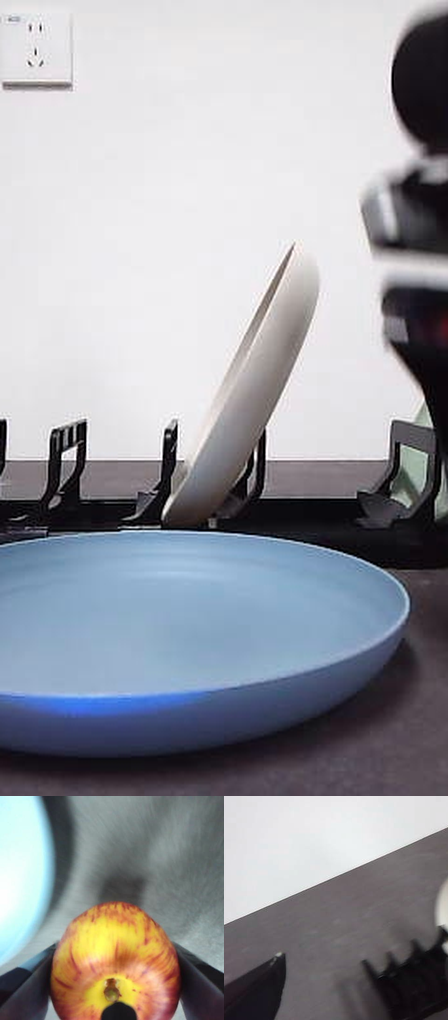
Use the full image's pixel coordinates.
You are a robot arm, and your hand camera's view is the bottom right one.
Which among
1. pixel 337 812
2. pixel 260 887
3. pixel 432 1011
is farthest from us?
pixel 260 887

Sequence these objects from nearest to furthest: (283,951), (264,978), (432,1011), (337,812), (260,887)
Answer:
(264,978), (432,1011), (283,951), (337,812), (260,887)

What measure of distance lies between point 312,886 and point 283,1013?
1.383 ft

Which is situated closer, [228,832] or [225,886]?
[228,832]

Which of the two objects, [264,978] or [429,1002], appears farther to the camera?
[429,1002]

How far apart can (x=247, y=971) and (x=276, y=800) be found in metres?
0.44

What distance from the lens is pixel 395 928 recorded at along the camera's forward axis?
2.293 feet

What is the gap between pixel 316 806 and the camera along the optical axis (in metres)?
0.81

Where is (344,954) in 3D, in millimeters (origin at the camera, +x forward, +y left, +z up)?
(692, -21, -109)

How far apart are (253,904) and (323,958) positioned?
334 mm

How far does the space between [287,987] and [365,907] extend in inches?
10.95

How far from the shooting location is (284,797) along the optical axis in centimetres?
77.7

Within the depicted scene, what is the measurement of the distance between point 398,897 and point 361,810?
27.7cm

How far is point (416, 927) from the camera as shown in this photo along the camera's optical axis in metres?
0.68

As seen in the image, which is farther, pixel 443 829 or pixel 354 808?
pixel 443 829

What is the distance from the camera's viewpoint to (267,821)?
80.0 cm

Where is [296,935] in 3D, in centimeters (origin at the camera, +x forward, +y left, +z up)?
(79.4, 10.1, -7.3)

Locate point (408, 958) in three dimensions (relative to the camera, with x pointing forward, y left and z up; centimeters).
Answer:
(58.4, -14.5, -10.2)

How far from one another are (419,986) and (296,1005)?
0.26 metres

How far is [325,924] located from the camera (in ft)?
2.59

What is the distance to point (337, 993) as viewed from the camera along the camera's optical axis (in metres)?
0.62

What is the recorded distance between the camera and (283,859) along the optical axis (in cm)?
86.9

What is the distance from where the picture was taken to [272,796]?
2.524ft
